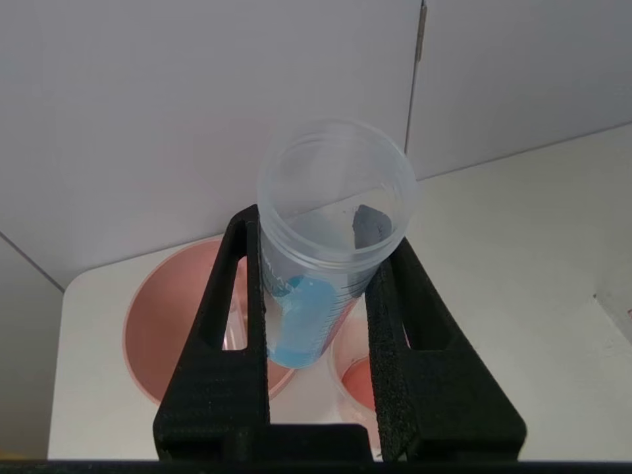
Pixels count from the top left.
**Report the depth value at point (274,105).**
about 13.9 inches

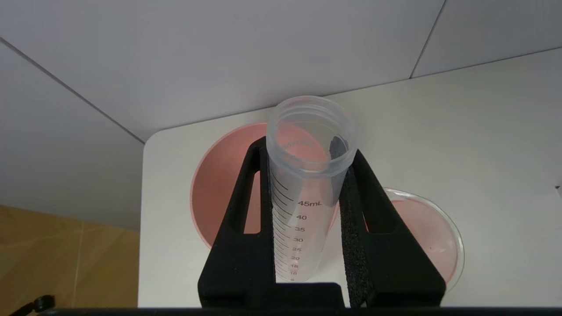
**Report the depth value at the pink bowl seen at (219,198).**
about 12.9 inches

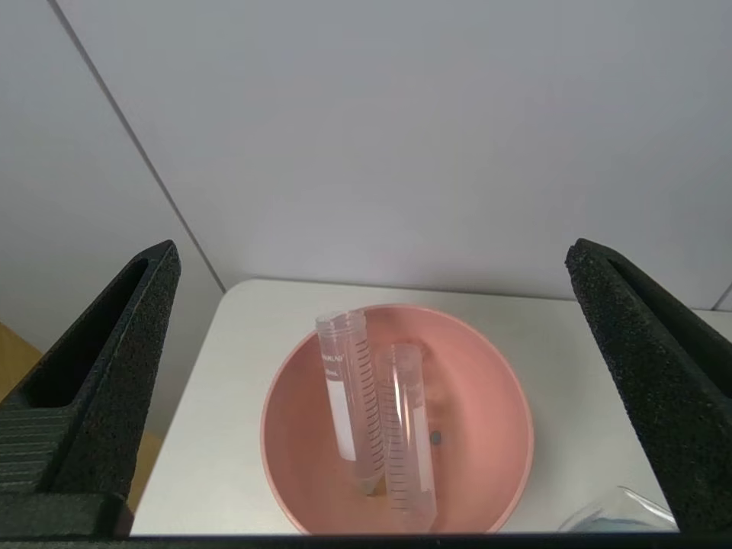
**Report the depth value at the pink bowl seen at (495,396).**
about 11.6 inches

